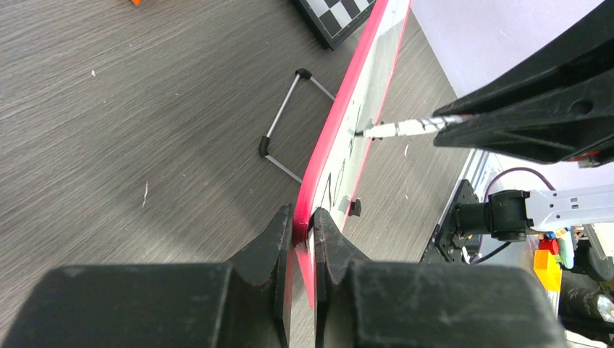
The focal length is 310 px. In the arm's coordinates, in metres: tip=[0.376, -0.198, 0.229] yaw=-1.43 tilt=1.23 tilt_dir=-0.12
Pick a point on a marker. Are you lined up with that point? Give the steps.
Marker: pixel (418, 126)
Spot straight below the gripper: (180, 240)
Offset right in the picture ≈ 0.086 m
Offset up in the picture ≈ 0.064 m
Picture right, in the arm's axes = (cos(yaw), sin(yaw)) = (cos(-1.43), sin(-1.43)) = (0.140, -0.990)
Picture up, in the arm's axes = (-sin(yaw), cos(yaw)) = (0.990, 0.140)
Move = offset right × picture right + offset up × picture up = 0.086 × (0.140, -0.990) + 0.064 × (0.990, 0.140) = (0.075, -0.076) m
Goal = tip + move = (0.376, -0.198) + (0.075, -0.076) = (0.451, -0.274) m
Length of the move = √(0.075² + (-0.076)²) = 0.107 m
Lined up (within 0.02 m)? 0.107 ≥ 0.02, so no
